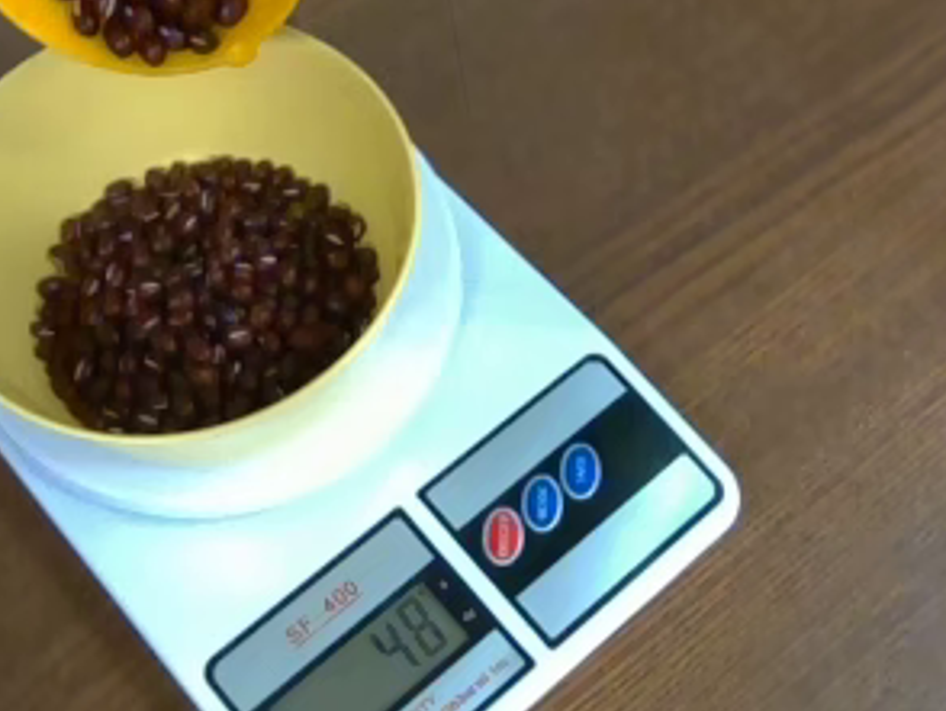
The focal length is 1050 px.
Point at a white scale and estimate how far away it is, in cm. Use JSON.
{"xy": [381, 577], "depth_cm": 28.0}
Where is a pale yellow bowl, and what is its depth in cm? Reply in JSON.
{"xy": [72, 127], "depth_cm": 27.8}
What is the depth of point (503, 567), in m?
0.283
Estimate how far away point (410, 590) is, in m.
0.280
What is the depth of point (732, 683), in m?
0.290
